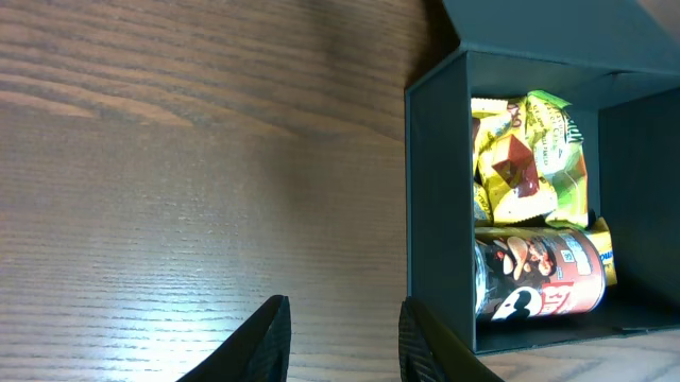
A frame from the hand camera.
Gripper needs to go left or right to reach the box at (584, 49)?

I'd say right.

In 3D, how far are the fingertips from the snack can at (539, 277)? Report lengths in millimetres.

I'd put it at 177 mm.

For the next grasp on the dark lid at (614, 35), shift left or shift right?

The dark lid at (614, 35)? right.

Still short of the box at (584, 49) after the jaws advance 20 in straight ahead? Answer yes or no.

no

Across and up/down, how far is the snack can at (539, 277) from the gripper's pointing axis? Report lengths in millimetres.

It's 125 mm right and 73 mm down in the gripper's frame.

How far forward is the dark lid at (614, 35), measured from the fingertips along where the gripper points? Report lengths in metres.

0.209 m.

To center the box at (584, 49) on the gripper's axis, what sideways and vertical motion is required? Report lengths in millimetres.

The alignment correction needed for the box at (584, 49) in the gripper's frame is 166 mm right and 57 mm up.

